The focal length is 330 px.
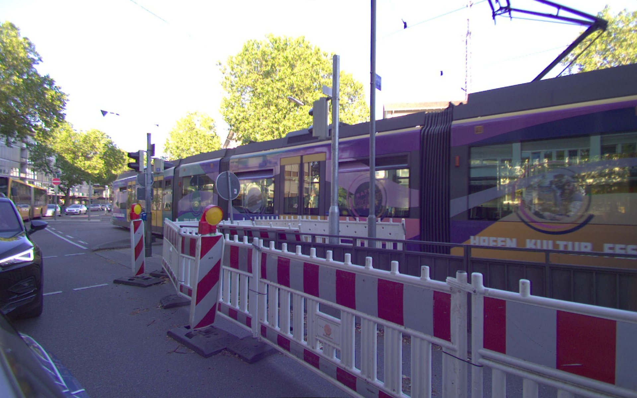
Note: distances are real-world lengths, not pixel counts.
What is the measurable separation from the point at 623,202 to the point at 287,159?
636 cm

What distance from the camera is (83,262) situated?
8.43 metres

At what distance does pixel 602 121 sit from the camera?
180 inches

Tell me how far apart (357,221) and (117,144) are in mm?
78852

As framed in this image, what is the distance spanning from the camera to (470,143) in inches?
218

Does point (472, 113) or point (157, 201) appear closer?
point (472, 113)

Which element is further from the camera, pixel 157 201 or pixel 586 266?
pixel 157 201

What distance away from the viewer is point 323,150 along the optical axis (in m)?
7.69

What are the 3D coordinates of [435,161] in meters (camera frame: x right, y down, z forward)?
(2.21, -0.64, 5.99)

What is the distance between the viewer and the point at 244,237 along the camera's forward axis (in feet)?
18.9

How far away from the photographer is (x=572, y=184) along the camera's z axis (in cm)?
488

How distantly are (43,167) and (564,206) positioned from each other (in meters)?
76.9

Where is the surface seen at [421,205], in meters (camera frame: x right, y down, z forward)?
(2.02, 0.14, 6.22)

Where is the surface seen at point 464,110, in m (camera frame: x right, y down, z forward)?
(2.71, -1.53, 5.93)

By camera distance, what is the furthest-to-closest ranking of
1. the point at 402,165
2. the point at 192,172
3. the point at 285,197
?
1. the point at 192,172
2. the point at 285,197
3. the point at 402,165

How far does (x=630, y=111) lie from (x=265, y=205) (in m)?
7.30

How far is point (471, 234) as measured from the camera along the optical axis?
5577 mm

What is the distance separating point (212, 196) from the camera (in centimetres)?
1076

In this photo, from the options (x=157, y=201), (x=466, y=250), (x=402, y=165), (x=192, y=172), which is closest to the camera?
(x=466, y=250)

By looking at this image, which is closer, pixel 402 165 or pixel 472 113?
pixel 472 113

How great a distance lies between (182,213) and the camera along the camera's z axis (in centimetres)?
1220

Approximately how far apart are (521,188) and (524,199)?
6.9 inches

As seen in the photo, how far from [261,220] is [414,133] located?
4.19 metres
